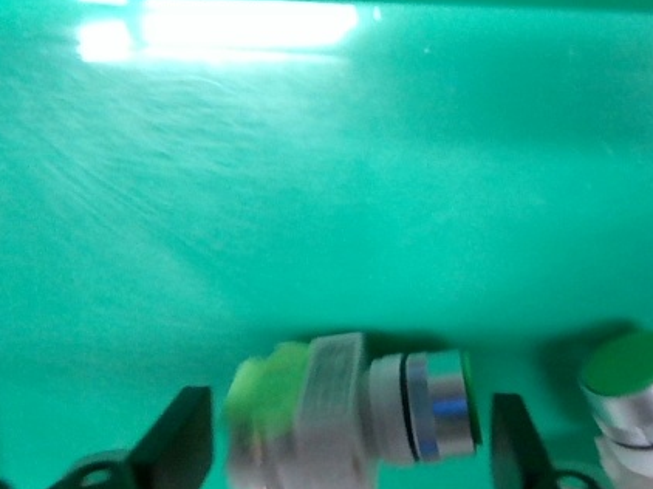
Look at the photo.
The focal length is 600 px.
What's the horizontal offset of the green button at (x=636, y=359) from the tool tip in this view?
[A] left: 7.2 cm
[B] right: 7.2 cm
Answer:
B
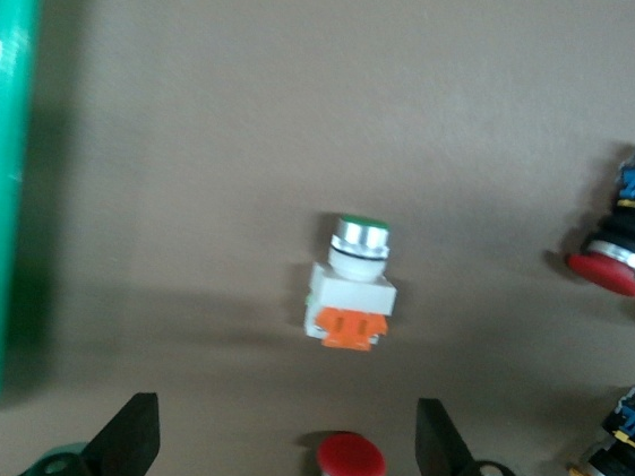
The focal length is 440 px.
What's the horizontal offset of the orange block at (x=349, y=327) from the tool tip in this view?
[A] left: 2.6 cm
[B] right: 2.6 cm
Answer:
B
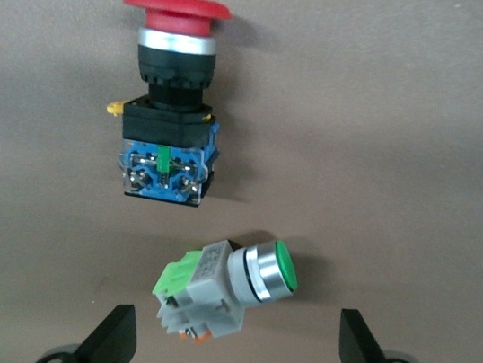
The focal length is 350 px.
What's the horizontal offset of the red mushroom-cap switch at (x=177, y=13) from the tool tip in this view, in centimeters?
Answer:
Left: 1.8 cm
